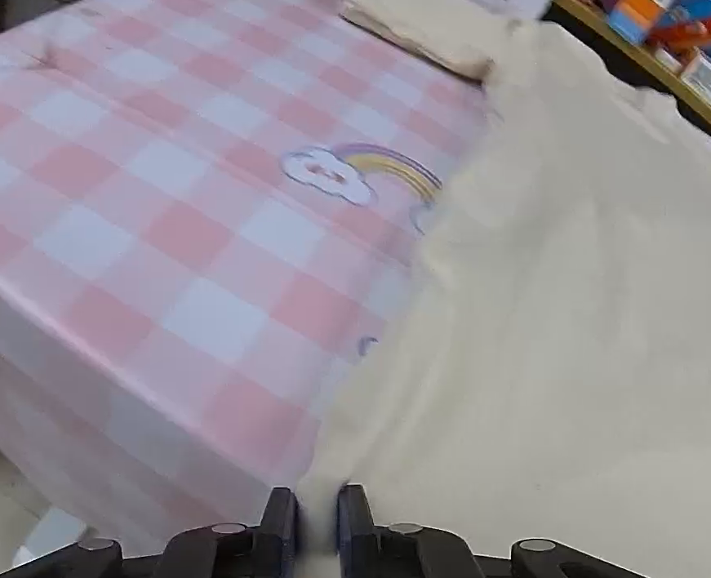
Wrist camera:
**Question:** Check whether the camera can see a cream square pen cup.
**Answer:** nope

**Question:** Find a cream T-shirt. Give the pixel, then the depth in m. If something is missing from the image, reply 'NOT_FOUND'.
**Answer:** (609, 322), 0.26m

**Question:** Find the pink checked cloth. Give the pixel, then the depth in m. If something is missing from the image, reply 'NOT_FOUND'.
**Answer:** (95, 214), 0.19m

